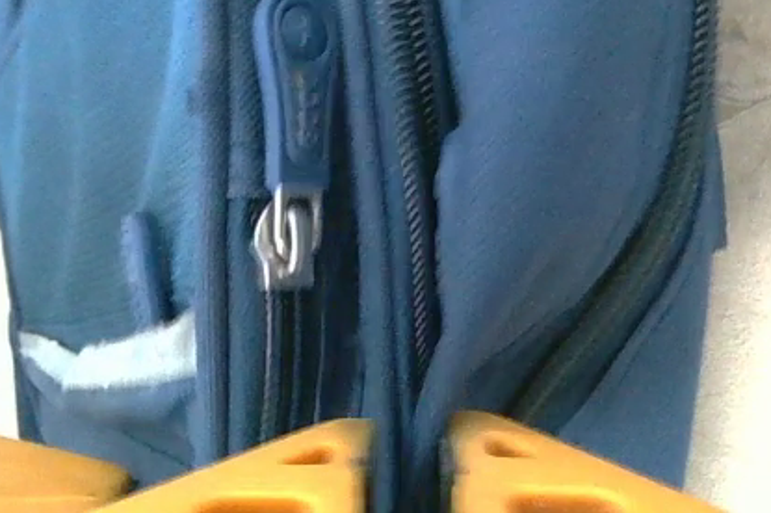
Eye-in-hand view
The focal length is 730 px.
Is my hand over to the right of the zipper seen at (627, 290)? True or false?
false
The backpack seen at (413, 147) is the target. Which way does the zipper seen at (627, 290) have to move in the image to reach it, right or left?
left
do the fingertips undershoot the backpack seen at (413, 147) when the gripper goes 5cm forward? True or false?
false
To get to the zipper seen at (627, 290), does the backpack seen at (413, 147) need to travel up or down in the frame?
down
